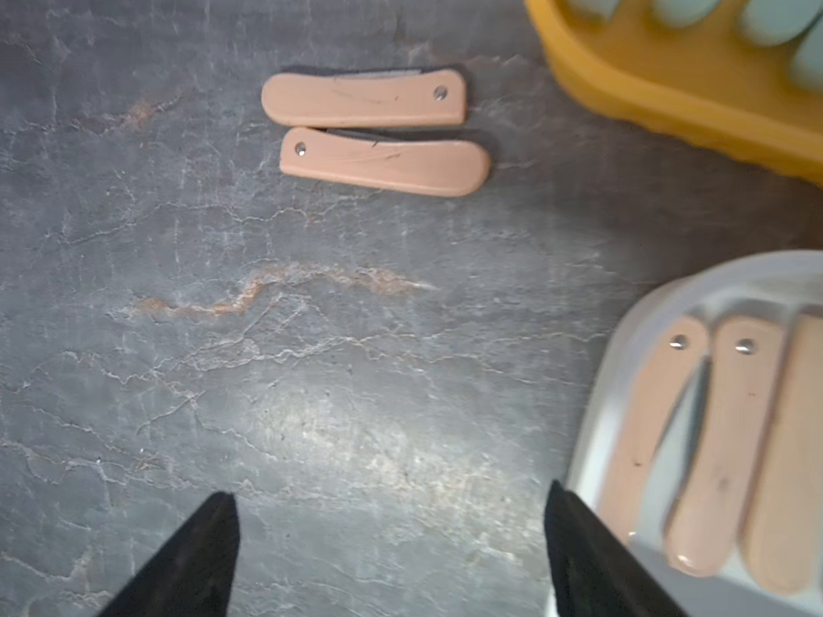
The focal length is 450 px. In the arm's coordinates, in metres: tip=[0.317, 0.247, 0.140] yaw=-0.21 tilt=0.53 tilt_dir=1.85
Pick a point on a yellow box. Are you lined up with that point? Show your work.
Yellow box: pixel (645, 85)
Spot straight below the gripper: (452, 384)
Error right in the picture ~ 0.060 m
Error up in the picture ~ 0.099 m
Picture right, in the arm's axes = (cos(yaw), sin(yaw)) = (cos(-0.21), sin(-0.21)) = (0.978, -0.208)
Picture up, in the arm's axes = (-sin(yaw), cos(yaw)) = (0.208, 0.978)
Move = error right * picture right + error up * picture up = 0.060 * (0.978, -0.208) + 0.099 * (0.208, 0.978) = (0.079, 0.084) m
New position = tip + move = (0.317, 0.247) + (0.079, 0.084) = (0.396, 0.331) m
Distance to move = sqrt(0.079**2 + 0.084**2) = 0.115 m
Lined up (within 0.02 m)? 0.115 >= 0.02, so no
